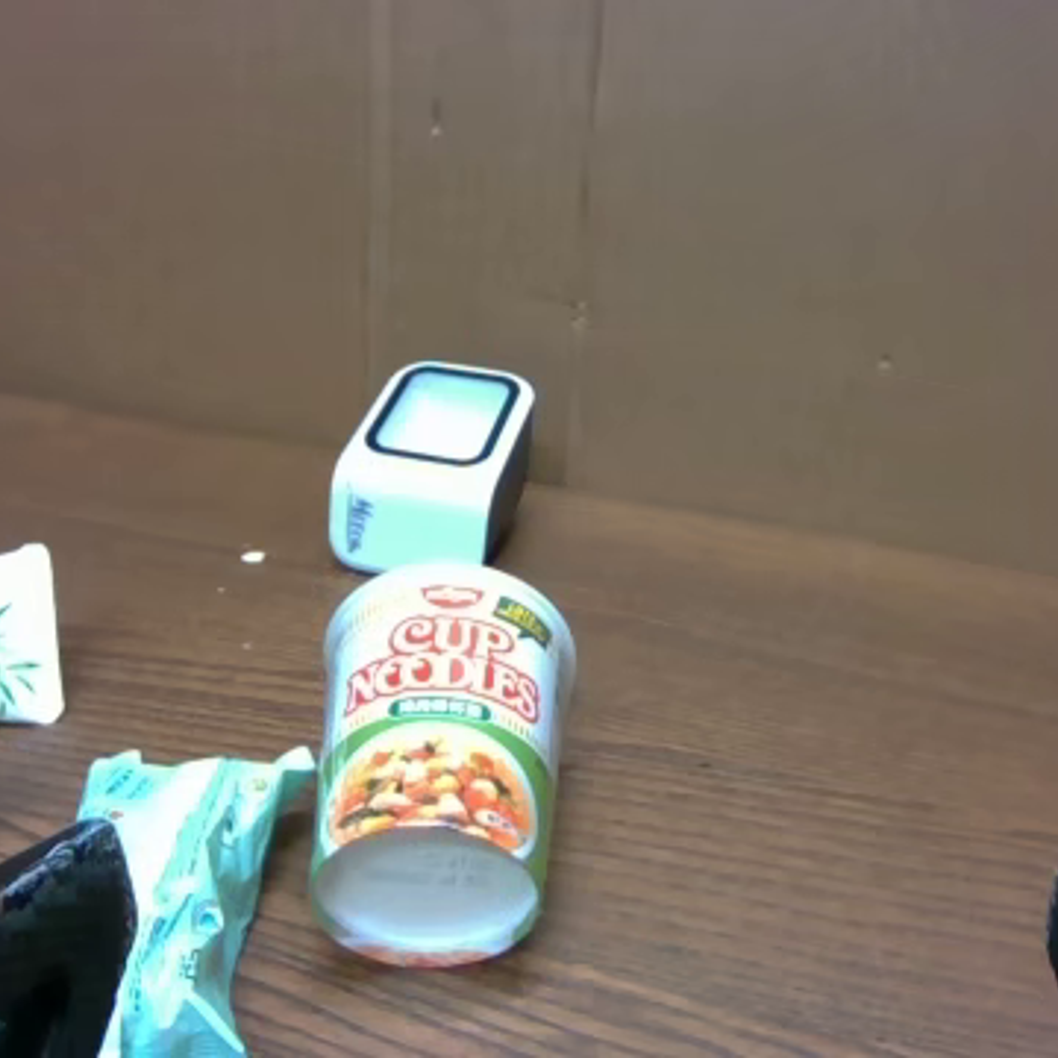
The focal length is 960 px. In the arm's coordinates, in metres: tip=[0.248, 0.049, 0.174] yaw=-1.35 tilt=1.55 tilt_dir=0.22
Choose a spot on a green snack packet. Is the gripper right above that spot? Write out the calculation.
Green snack packet: pixel (192, 812)
Going straight down, the gripper lands: below the image
Error right in the image ≈ -0.115 m
Error up in the image ≈ 0.161 m
Image right, in the arm's axes = (cos(yaw), sin(yaw)) = (cos(-1.35), sin(-1.35)) = (0.219, -0.976)
Image up, in the arm's axes = (-sin(yaw), cos(yaw)) = (0.976, 0.219)
Move = error right * image right + error up * image up = -0.115 * (0.219, -0.976) + 0.161 * (0.976, 0.219) = (0.132, 0.147) m
Target = tip + move = (0.248, 0.049) + (0.132, 0.147) = (0.380, 0.196) m
Length of the move = sqrt(0.132^2 + 0.147^2) = 0.198 m
Lined up (within 0.02 m)? 0.198 >= 0.02, so no
